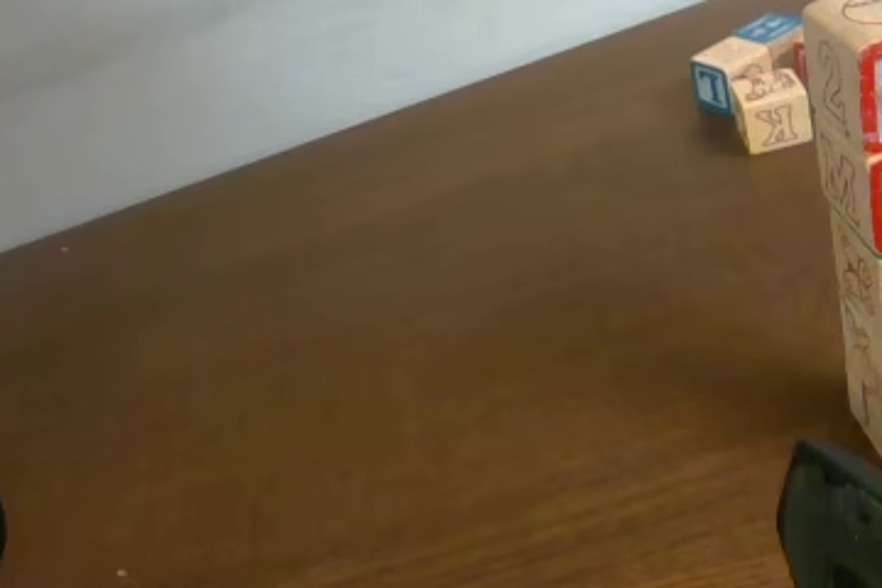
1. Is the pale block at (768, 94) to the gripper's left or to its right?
Right.
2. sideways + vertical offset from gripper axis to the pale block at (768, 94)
Right 7.2 inches, down 2.0 inches.
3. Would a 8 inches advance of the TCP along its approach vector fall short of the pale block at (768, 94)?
Yep.
